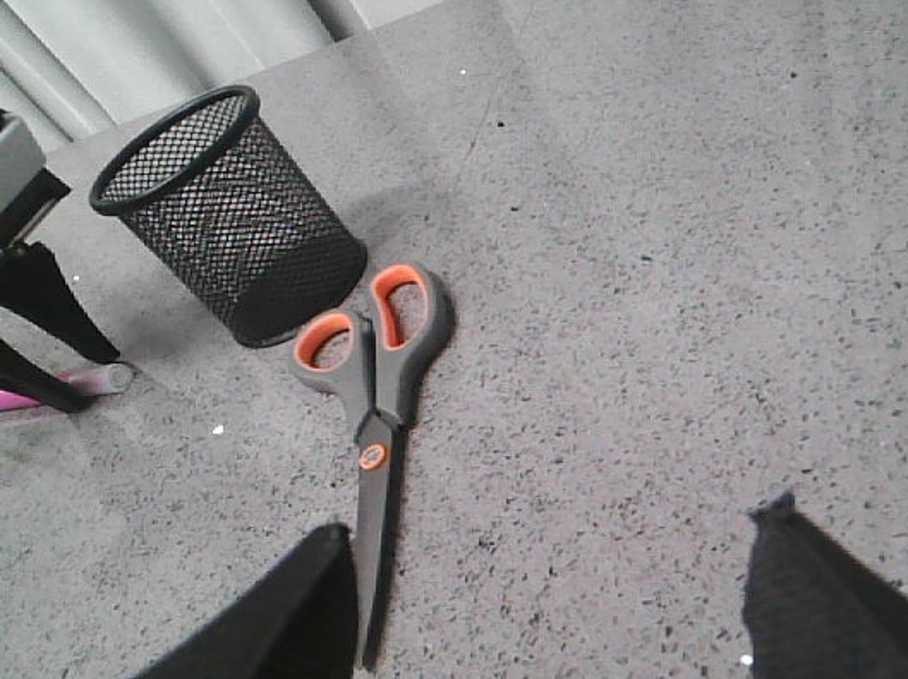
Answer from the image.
Prompt: Relative to the gripper, is the scissors on the left? Write 1 for yes and 0 for no.
Response: 1

Prompt: Along the approach direction, how far is the scissors past the fingertips?
Response: ~232 mm

